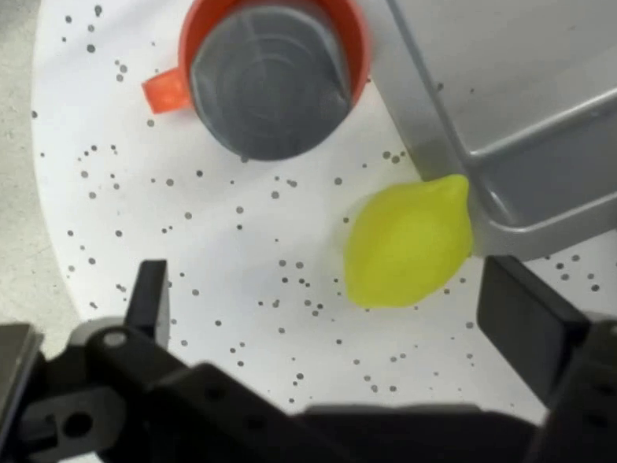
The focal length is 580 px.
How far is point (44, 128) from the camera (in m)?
0.241
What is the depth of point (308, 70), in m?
0.153
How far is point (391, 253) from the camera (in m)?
0.203
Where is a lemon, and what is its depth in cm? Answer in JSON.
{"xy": [408, 243], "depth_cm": 20.1}
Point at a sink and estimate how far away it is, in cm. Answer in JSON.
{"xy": [592, 24], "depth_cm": 24.9}
